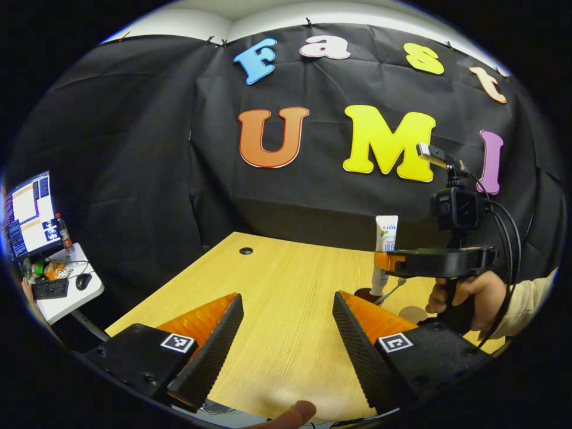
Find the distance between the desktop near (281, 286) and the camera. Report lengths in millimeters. 506
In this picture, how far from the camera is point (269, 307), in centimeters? 42.1
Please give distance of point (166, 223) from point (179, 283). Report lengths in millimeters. 339
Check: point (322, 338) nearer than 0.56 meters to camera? yes
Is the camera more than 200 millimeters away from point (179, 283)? yes
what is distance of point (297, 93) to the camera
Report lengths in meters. 0.603
